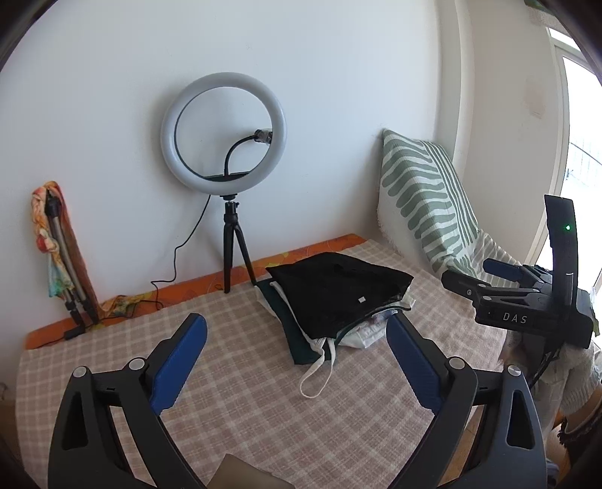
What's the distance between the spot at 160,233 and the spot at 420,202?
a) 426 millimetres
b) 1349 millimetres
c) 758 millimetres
c
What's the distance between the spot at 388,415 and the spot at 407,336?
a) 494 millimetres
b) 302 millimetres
b
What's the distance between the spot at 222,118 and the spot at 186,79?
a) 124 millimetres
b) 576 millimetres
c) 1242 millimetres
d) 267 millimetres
a
